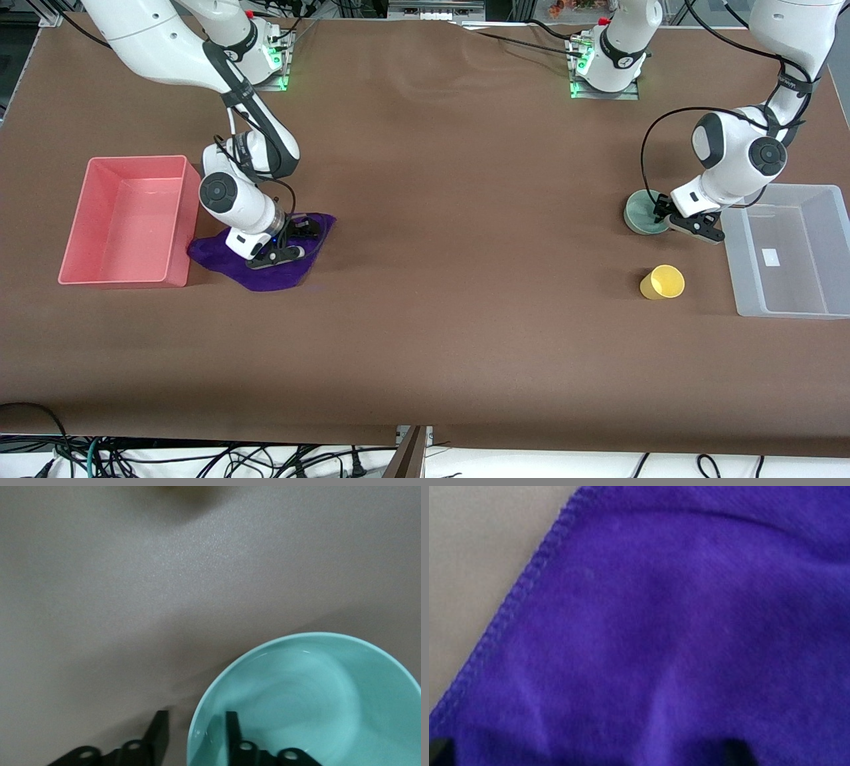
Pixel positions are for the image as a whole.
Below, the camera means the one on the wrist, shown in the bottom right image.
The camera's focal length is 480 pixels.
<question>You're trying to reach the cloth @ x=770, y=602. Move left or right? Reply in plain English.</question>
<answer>To grasp the cloth @ x=770, y=602, the jaws have to slide right.</answer>
